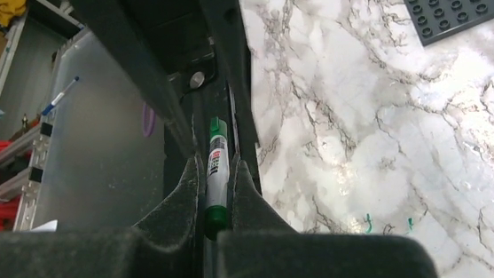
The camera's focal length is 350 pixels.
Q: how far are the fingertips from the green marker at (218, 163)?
~1.4 cm

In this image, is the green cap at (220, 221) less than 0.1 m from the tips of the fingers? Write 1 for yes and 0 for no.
1

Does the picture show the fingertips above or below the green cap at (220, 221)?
above

